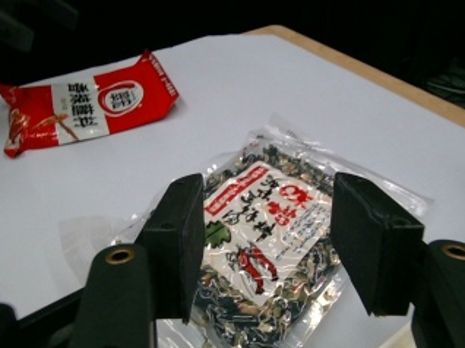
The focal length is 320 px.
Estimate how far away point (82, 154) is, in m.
0.364
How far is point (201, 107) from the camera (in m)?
0.430
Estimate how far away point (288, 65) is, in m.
0.514
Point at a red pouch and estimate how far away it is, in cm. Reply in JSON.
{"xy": [75, 111], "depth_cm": 41.1}
